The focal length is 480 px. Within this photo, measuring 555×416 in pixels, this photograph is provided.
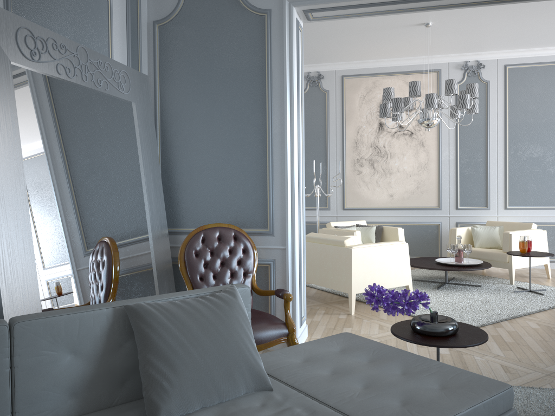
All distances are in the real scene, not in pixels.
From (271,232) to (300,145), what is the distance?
591mm

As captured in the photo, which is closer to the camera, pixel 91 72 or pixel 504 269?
pixel 91 72

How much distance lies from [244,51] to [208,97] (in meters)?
0.38

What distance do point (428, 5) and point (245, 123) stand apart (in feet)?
4.51

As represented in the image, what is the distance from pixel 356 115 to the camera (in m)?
6.54

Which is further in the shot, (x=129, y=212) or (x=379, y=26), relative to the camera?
(x=379, y=26)

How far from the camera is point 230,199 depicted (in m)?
3.15

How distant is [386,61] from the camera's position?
640cm

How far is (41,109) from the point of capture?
215 cm

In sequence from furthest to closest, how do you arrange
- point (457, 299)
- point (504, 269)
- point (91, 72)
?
point (504, 269)
point (457, 299)
point (91, 72)

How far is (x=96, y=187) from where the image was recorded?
247 centimetres

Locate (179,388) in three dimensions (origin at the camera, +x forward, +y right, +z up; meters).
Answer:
(1.41, -0.29, -0.55)

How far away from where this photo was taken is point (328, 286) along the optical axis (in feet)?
13.8

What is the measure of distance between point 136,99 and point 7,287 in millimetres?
1506

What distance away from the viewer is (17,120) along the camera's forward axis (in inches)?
77.9

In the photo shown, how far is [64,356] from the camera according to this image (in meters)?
1.42

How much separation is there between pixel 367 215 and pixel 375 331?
318 centimetres

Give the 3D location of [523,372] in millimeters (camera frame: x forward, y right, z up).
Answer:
(2667, 1364, -962)

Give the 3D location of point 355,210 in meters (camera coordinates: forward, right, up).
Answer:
(6.57, 1.07, -0.16)

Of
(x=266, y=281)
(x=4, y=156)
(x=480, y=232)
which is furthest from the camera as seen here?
(x=480, y=232)

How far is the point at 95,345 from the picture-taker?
1467 mm

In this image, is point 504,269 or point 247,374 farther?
point 504,269

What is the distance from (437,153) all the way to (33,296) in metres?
5.44
